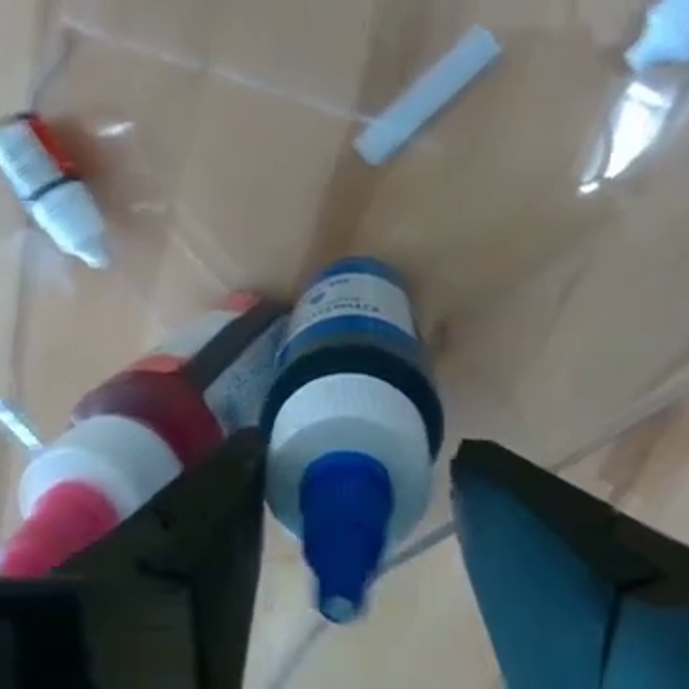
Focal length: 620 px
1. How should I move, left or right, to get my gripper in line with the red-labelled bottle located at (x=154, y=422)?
I'm going with left.
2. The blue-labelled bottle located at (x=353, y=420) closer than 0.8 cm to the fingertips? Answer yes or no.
No.
